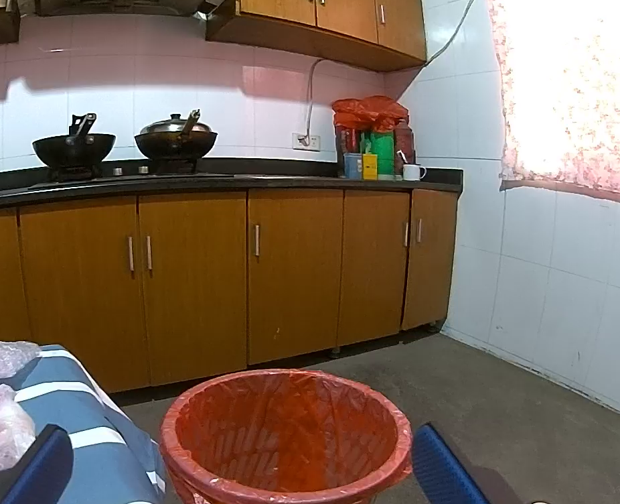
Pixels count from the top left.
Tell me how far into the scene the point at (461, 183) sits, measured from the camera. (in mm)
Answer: Looks like 2015 mm.
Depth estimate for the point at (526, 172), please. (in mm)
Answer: Around 1695 mm.
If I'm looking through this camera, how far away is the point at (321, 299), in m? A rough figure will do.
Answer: Its depth is about 1.65 m.
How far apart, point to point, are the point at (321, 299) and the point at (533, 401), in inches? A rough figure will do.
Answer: Roughly 39 in.
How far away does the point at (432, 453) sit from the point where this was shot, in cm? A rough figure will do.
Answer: It's 10 cm away.
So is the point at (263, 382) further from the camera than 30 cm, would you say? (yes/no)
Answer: yes
